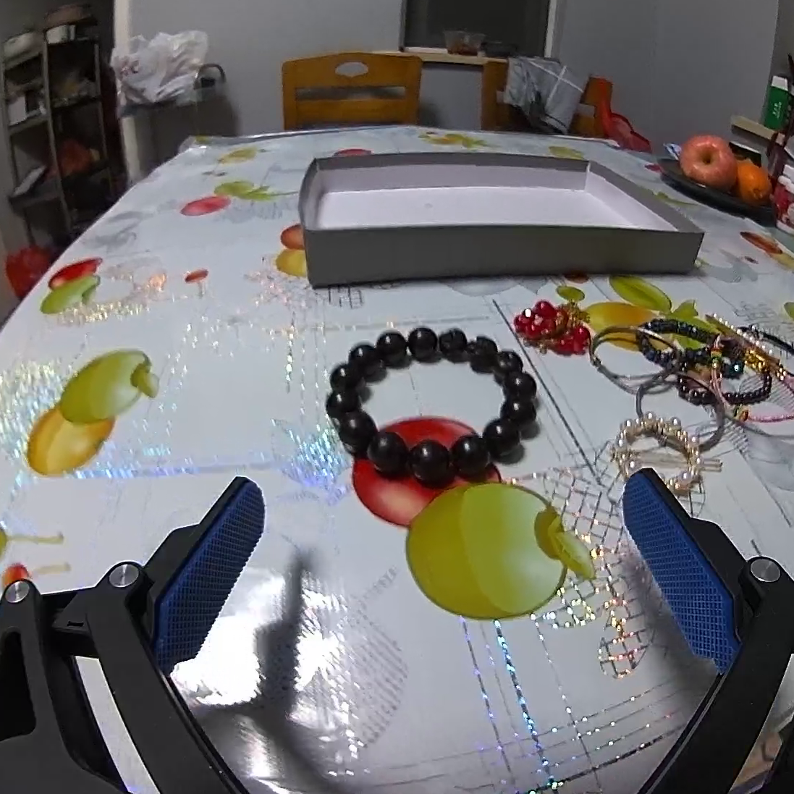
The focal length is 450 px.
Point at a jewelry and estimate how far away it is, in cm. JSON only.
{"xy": [433, 465], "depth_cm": 15.1}
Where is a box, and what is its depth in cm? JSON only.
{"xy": [437, 230], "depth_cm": 24.9}
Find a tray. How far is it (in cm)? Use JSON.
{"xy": [670, 171], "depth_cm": 55.1}
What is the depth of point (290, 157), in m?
0.52
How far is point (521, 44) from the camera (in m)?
1.28
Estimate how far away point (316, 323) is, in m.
0.23
